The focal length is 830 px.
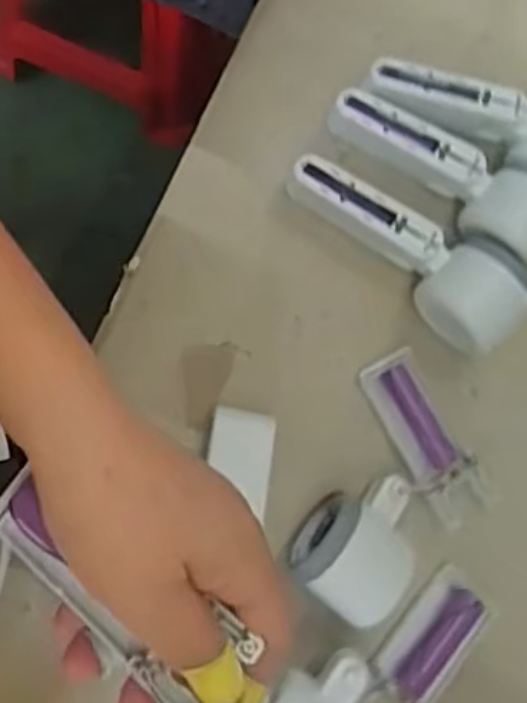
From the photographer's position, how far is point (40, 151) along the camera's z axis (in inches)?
52.15

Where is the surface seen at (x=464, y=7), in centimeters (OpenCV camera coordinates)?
(14.9, -25.4, 60.3)

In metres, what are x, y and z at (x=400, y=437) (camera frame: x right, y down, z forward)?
(0.082, 0.048, 0.563)

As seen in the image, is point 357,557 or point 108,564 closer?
point 108,564

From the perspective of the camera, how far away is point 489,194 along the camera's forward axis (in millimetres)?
560

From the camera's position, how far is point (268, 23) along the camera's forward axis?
58.5cm

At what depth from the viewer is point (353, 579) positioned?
1.737 feet

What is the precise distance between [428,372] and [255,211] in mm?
156

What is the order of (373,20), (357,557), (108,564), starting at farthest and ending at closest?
(373,20)
(357,557)
(108,564)

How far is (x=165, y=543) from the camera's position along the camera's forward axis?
281 millimetres

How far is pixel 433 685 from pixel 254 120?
0.363 m

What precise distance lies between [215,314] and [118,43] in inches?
31.12

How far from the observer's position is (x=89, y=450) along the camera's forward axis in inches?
11.09

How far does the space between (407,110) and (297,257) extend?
12.4 centimetres

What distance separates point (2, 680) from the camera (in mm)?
528

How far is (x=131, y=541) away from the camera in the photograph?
11.04 inches

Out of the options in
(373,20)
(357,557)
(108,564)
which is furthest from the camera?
(373,20)

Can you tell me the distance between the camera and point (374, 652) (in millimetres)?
561

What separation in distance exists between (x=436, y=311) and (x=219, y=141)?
182 mm

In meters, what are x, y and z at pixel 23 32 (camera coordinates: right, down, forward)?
(-0.351, -0.467, 1.125)

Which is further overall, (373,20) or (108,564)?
(373,20)

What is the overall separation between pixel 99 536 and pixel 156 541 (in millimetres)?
19
